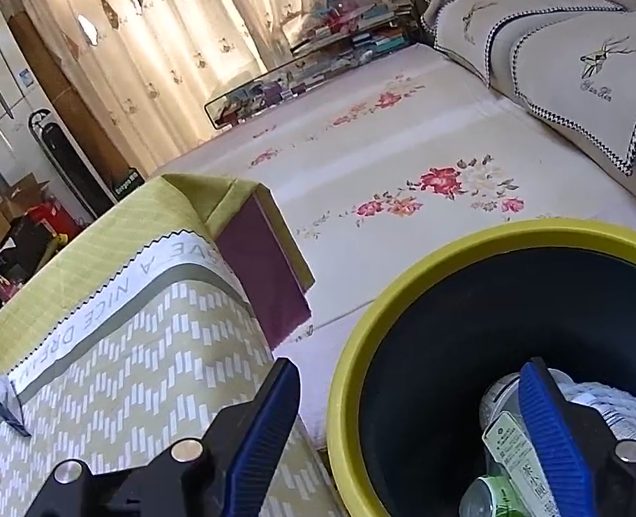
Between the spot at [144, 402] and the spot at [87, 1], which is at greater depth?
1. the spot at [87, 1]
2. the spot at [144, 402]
1
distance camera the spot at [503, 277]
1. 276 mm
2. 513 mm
1
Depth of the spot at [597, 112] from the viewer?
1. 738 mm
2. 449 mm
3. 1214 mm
1
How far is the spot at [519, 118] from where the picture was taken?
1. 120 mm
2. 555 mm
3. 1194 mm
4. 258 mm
3
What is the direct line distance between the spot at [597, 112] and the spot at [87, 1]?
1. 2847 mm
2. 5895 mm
1
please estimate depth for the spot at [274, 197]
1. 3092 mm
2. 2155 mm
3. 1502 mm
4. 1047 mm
3
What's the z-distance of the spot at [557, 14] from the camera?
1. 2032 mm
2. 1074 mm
2
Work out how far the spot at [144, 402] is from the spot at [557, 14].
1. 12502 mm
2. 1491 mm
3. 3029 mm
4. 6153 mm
2
